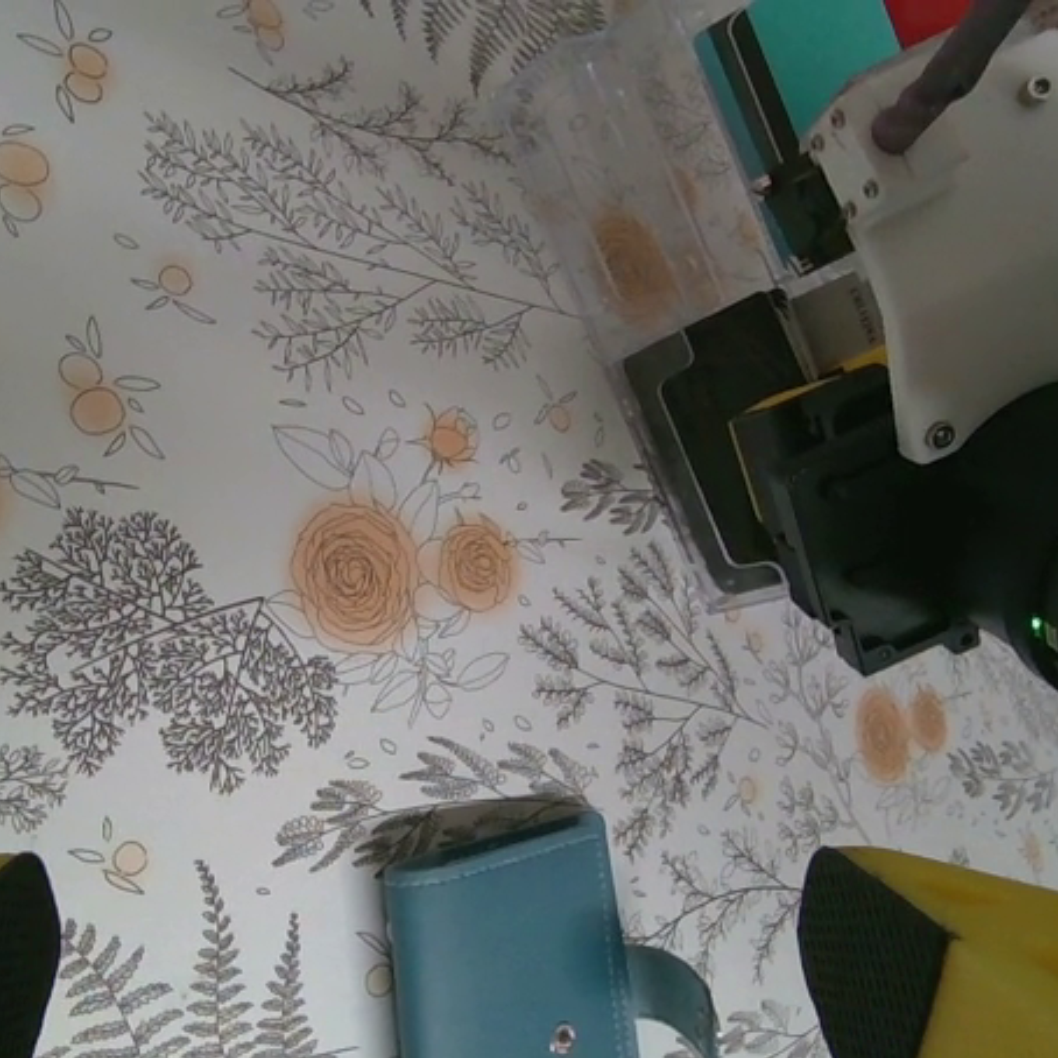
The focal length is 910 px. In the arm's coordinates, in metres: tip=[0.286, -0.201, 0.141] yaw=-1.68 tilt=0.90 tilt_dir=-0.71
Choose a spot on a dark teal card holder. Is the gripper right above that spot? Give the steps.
Dark teal card holder: pixel (523, 989)
Where the gripper would land: (78, 844)
Error right in the image ≈ 0.111 m
Error up in the image ≈ -0.040 m
Image right, in the arm's axes = (cos(yaw), sin(yaw)) = (cos(-1.68), sin(-1.68)) = (-0.109, -0.994)
Image up, in the arm's axes = (-sin(yaw), cos(yaw)) = (0.994, -0.109)
Move = error right · image right + error up · image up = 0.111 · (-0.109, -0.994) + (-0.040) · (0.994, -0.109) = (-0.052, -0.106) m
New position = tip + move = (0.286, -0.201) + (-0.052, -0.106) = (0.234, -0.307) m
Length of the move = √((-0.052)² + (-0.106)²) = 0.118 m
Lined up (within 0.02 m)? 0.118 ≥ 0.02, so no
